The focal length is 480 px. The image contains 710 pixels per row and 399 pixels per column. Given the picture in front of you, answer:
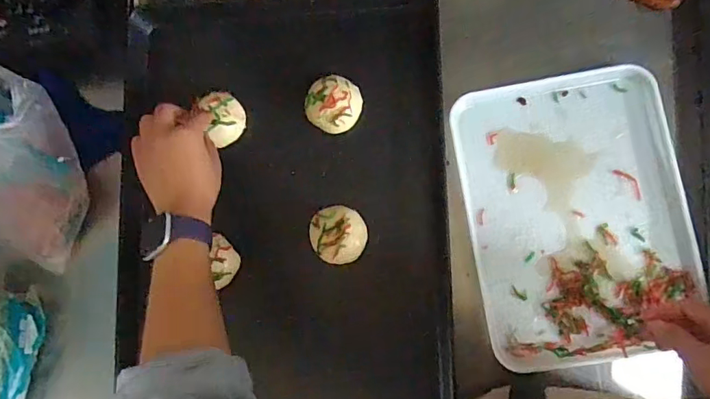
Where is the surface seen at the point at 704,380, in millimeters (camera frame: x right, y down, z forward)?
(307, 159, 426)

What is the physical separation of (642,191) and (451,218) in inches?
8.69

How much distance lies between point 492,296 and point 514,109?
223 millimetres

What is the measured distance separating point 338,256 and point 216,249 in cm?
14.3

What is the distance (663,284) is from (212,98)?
566 mm

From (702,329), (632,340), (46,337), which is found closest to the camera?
(702,329)

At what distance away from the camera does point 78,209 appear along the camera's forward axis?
1.913 feet

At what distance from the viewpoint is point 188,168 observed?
498 mm

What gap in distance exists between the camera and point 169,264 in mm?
431

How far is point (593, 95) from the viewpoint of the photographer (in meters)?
0.570

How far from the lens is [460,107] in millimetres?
574

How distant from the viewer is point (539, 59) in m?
0.607

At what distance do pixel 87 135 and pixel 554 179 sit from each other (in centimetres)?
58.9

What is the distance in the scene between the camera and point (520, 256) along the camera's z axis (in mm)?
561

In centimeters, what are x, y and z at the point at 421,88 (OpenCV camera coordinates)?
(8.1, -13.5, 58.9)

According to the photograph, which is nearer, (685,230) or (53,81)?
(685,230)

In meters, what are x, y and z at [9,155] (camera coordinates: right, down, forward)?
(-0.317, -0.040, 0.445)

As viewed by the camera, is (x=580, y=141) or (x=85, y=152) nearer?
(x=580, y=141)

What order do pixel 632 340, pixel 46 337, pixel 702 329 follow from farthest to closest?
pixel 46 337 → pixel 632 340 → pixel 702 329

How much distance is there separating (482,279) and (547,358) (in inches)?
4.39

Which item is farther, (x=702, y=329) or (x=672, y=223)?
(x=672, y=223)

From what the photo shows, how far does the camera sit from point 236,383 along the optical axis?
36.1 cm

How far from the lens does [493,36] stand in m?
0.629
